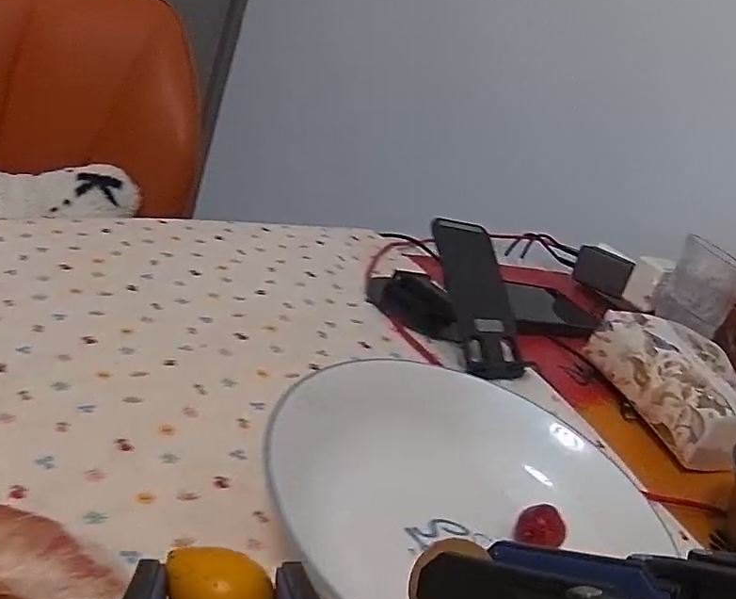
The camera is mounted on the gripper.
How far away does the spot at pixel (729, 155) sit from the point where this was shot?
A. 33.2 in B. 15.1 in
A
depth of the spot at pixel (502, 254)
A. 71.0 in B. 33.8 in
B
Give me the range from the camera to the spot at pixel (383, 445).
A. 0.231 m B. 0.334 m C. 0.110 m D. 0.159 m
B
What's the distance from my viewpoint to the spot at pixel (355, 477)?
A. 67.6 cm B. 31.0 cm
B
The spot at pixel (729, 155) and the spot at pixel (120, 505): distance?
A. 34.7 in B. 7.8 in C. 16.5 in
A
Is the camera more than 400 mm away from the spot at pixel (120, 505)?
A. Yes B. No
B
